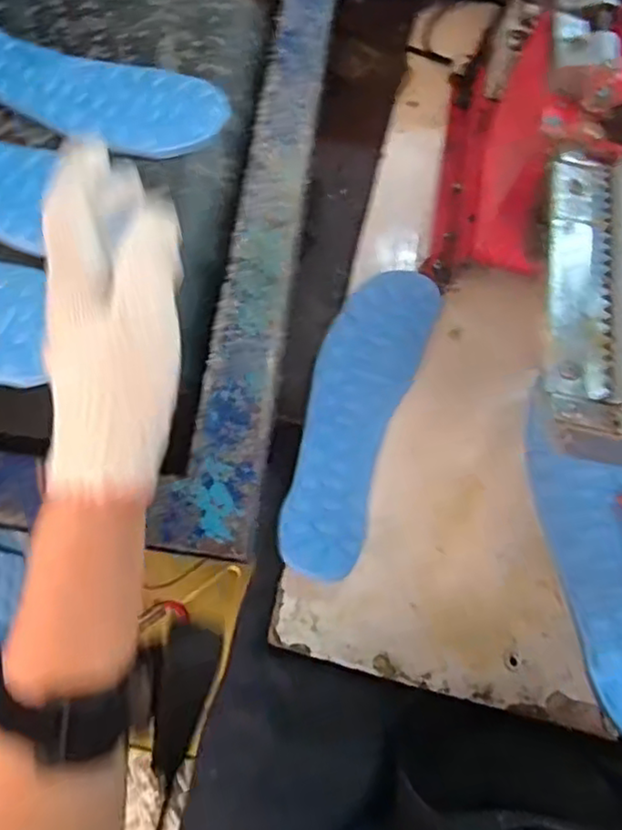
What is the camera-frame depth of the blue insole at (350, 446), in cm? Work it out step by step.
Edges: (399, 271), (299, 575)
Actual span across the view ≈ 26.4 cm
Span in pixels = √((399 − 299)² + (575 − 271)²) = 320 px
Focal length ≈ 630 px
Distance from the camera = focal length × actual span / span in pixels = 630 × 26.4 / 320 = 52.0 cm
